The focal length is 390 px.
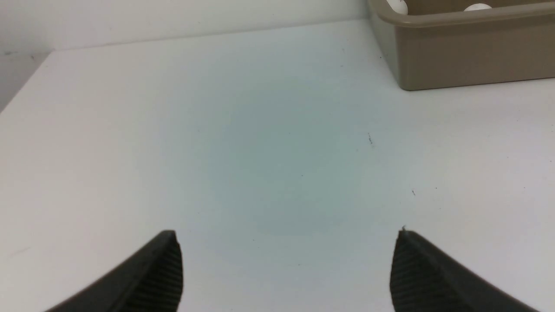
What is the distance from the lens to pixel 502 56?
371 millimetres

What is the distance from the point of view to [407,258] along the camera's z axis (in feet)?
0.350

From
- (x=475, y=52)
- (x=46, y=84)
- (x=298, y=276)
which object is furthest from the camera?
(x=46, y=84)

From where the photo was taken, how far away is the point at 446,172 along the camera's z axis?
12.71 inches

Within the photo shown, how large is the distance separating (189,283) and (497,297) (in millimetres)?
224

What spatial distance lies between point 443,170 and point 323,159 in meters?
0.100

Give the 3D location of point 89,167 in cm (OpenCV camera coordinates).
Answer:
(-17.8, 0.7, 36.9)

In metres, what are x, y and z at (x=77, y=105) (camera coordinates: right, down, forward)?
(-0.231, -0.063, 0.452)

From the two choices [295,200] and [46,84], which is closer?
[295,200]

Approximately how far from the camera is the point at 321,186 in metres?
0.324

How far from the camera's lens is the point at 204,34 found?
22.04 inches

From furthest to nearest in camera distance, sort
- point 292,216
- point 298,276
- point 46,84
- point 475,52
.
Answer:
point 46,84 → point 475,52 → point 292,216 → point 298,276

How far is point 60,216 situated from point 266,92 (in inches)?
9.18

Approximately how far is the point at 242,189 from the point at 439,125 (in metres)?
0.193

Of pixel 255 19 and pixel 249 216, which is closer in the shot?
pixel 249 216

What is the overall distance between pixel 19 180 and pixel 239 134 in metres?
0.207

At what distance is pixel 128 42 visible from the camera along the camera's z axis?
1.848 feet

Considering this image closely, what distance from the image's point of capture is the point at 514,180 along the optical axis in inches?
12.20

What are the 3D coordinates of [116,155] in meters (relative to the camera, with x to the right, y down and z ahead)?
(-0.157, -0.005, 0.378)

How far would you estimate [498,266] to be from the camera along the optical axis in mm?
258

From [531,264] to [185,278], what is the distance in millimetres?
231

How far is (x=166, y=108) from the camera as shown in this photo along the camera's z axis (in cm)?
43.2

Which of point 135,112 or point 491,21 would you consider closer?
point 491,21
